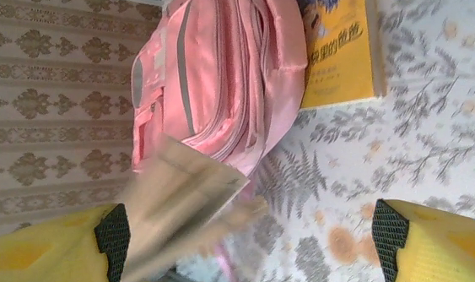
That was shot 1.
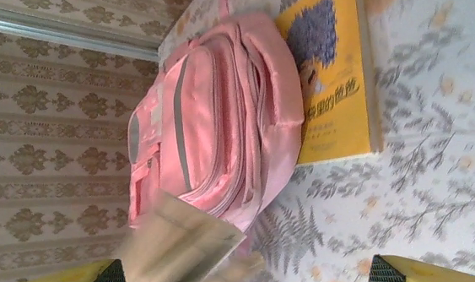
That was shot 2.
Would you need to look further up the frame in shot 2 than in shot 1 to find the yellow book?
no

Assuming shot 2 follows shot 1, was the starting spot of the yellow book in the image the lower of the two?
no

